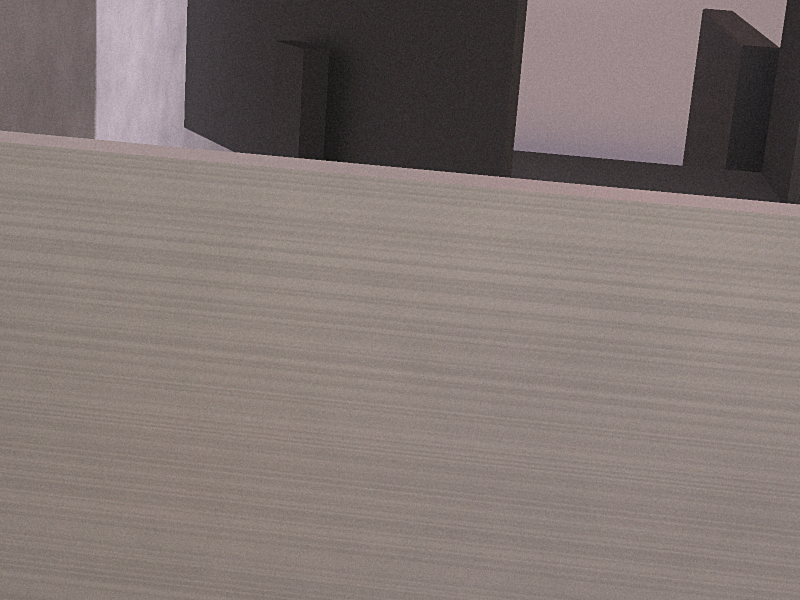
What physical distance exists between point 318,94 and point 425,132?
16.4cm

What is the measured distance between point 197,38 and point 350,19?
33.3 centimetres

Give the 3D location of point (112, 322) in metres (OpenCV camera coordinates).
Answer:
(-0.105, 0.008, 0.517)

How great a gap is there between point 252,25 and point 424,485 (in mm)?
913

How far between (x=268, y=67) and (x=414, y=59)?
0.874 ft

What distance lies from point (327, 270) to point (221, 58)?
0.97m

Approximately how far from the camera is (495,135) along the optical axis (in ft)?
3.35

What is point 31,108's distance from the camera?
52.55 inches

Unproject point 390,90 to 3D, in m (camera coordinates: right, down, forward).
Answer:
(-0.008, -0.169, 1.145)

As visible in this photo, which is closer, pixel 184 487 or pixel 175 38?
pixel 184 487

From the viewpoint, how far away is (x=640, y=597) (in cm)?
52.4

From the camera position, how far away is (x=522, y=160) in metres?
2.28

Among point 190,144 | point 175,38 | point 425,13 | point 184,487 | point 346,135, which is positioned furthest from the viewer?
point 190,144

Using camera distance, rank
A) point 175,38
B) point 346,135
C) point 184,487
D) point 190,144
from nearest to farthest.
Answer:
point 184,487, point 346,135, point 175,38, point 190,144

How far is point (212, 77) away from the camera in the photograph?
1452mm

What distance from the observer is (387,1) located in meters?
1.14

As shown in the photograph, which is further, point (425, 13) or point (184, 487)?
point (425, 13)

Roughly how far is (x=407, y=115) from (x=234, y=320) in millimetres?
636

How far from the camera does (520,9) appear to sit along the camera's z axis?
98.7 centimetres

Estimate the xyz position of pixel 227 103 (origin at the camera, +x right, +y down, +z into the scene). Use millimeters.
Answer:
(-173, -198, 1425)

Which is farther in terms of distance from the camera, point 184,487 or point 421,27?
point 421,27

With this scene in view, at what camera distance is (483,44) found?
3.362ft

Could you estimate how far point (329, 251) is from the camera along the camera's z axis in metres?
0.50
